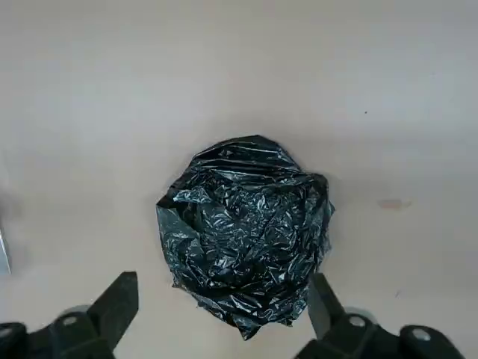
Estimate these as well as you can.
Operator: Current distance from fingertips to the black bag at (243, 218) in m?
Robot: 0.415 m
